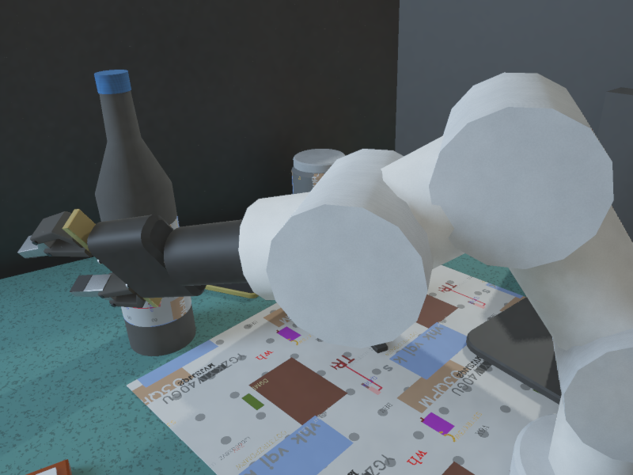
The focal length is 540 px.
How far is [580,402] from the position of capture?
0.327 meters

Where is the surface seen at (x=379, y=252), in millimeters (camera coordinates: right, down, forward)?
(33, 8, 283)

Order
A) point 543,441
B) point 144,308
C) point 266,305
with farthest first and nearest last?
point 266,305, point 144,308, point 543,441

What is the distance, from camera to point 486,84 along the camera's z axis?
0.342 metres

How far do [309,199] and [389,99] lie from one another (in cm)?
75.4

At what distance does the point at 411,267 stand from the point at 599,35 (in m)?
0.322

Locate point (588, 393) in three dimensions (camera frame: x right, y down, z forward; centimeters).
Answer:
(16.3, 9.3, 32.2)

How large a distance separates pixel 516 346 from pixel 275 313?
0.281m

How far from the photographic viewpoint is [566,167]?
0.270 metres

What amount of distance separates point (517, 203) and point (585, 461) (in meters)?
0.208

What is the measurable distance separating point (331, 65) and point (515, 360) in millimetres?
588

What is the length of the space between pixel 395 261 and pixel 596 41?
32.4 centimetres

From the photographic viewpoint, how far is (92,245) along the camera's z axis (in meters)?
0.400

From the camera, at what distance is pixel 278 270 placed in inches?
12.06

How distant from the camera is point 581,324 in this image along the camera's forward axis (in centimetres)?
32.2

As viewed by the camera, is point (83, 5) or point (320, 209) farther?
point (83, 5)

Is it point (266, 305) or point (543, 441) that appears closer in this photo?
point (543, 441)

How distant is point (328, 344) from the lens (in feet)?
1.985

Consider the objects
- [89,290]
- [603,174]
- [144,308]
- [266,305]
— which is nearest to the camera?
[603,174]

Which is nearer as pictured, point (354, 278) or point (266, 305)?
point (354, 278)

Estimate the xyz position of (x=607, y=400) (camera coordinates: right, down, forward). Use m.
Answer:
(0.174, 0.098, 0.321)

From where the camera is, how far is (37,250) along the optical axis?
43.5 cm

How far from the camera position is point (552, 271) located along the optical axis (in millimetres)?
312
